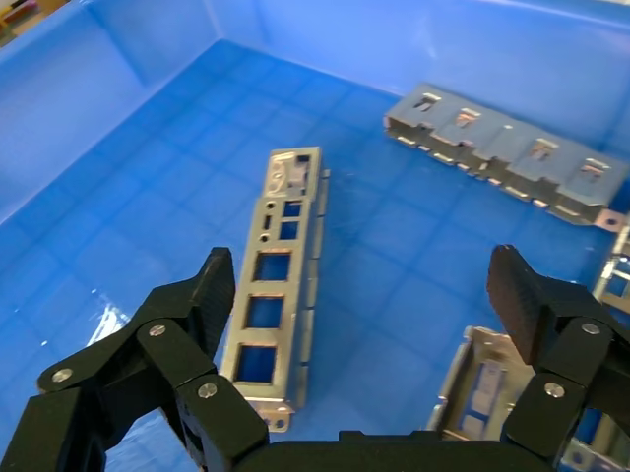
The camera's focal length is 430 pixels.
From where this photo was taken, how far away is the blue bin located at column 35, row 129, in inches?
10.6 inches
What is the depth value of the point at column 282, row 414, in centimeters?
16.8 centimeters
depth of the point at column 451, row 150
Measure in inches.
8.7 inches
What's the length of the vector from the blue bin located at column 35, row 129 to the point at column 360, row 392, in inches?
9.8 inches
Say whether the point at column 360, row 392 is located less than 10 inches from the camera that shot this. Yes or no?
yes
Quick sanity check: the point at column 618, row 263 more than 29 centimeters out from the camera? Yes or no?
no
